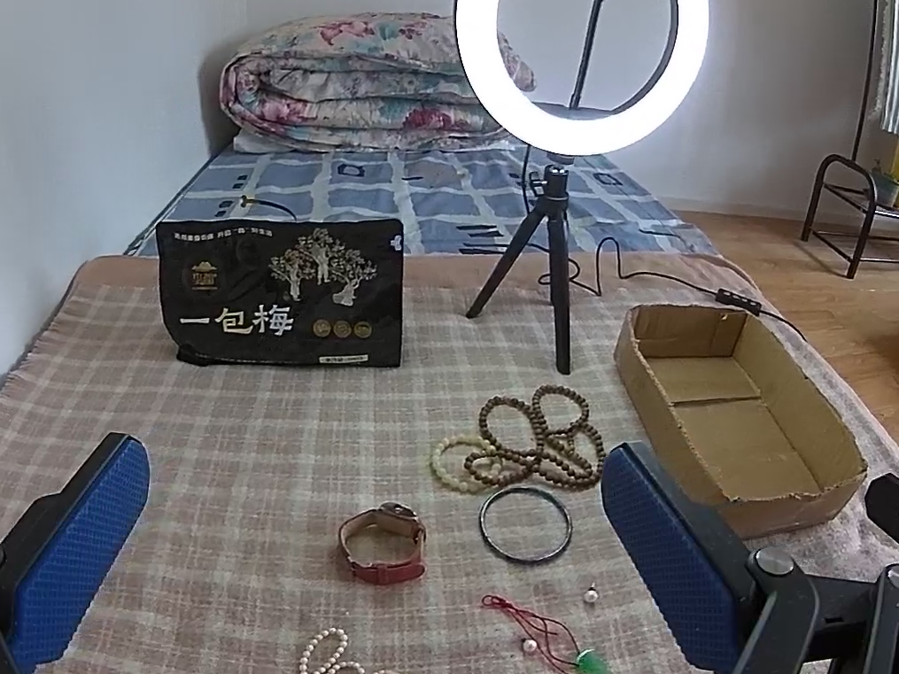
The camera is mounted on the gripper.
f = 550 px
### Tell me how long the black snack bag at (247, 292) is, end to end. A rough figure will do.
Along its longest axis, the black snack bag at (247, 292) measures 233 mm.

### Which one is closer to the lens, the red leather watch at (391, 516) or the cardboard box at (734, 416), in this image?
Checking the red leather watch at (391, 516) against the cardboard box at (734, 416), the one with less depth is the red leather watch.

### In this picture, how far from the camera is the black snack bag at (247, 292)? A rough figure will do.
The picture puts the black snack bag at (247, 292) at a depth of 513 mm.

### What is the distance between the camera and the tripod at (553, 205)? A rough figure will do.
The depth of the tripod at (553, 205) is 516 mm.

